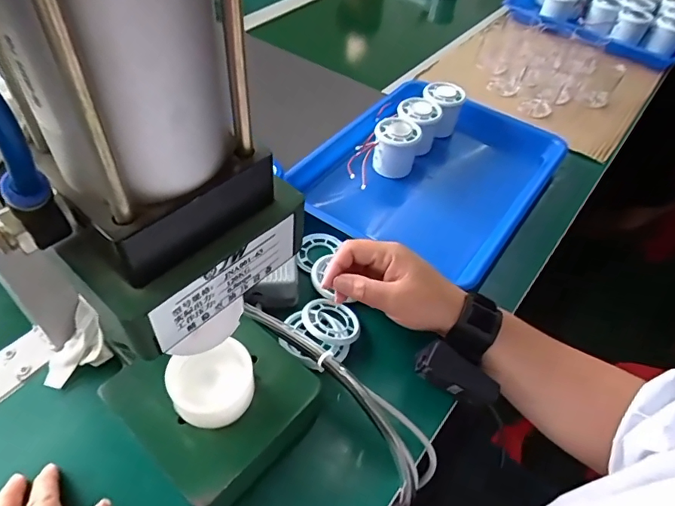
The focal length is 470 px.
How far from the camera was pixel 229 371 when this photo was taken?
354 millimetres

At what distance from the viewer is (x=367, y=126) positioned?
0.685 m

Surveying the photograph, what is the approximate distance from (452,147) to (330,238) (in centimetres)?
28.7

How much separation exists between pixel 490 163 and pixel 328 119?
1.022 ft

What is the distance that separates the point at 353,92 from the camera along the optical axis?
0.782 m

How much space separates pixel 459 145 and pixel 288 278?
39.5cm

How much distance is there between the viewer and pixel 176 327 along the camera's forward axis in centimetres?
19.1

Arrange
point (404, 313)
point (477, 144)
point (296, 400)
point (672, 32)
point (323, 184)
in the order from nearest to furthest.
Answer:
1. point (296, 400)
2. point (404, 313)
3. point (323, 184)
4. point (477, 144)
5. point (672, 32)

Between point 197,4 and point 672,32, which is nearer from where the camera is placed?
point 197,4

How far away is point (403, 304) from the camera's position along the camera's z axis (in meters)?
0.407

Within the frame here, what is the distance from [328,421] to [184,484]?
0.487 ft

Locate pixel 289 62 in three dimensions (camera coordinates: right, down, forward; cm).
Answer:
(-8.1, -31.8, 79.0)

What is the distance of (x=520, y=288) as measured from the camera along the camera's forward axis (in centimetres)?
99.1

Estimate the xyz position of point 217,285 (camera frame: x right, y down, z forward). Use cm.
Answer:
(-5.1, 1.3, 19.7)

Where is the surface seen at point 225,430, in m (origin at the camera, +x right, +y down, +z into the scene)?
(-0.082, 0.130, 0.345)

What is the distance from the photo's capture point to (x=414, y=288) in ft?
1.330

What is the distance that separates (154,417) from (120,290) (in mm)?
205

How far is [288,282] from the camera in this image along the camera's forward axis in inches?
17.59

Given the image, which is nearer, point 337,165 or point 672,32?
point 337,165

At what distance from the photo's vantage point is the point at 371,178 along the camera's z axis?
623mm

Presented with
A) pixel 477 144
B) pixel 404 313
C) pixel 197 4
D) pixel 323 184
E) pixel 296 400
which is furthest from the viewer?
pixel 477 144

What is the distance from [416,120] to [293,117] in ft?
1.148
